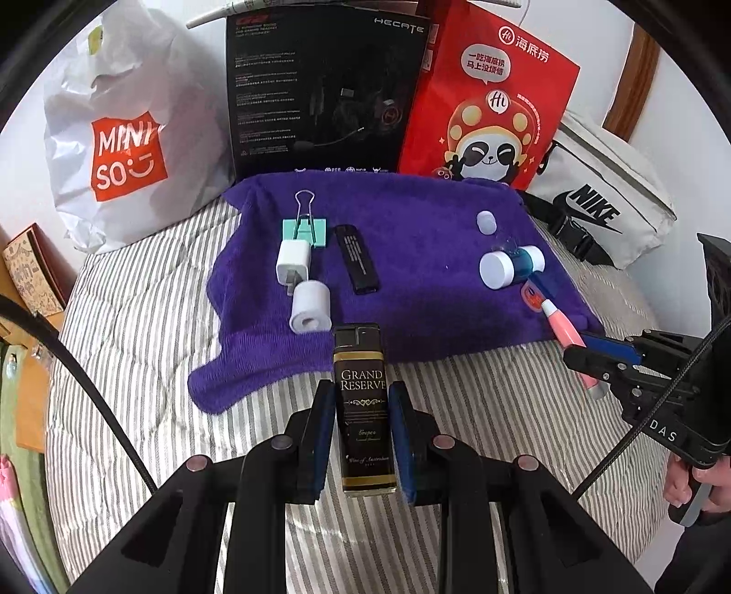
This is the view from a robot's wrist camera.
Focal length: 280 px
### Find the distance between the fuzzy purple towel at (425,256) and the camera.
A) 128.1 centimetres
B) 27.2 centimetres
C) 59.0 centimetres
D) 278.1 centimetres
B

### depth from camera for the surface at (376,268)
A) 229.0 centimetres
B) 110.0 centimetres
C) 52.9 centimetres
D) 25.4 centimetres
D

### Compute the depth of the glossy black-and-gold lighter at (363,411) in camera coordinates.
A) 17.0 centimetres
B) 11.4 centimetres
B

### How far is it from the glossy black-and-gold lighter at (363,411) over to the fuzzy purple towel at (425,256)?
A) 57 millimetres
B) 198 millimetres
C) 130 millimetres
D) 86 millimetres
B

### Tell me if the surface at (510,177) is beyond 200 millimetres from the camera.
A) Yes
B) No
A

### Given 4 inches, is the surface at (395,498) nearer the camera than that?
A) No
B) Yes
A

